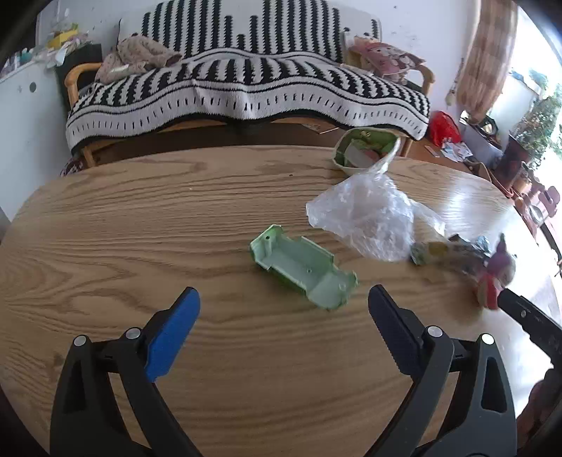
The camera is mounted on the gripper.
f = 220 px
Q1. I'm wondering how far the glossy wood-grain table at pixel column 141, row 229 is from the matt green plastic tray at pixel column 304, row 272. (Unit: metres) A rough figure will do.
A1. I'd say 0.16 metres.

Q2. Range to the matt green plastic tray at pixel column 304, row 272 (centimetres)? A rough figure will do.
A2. The depth is 15 centimetres.

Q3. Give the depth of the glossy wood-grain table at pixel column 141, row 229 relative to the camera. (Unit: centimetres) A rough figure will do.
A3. 18 centimetres, roughly.

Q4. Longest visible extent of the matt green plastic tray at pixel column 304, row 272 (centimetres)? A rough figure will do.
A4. I'd say 8 centimetres.

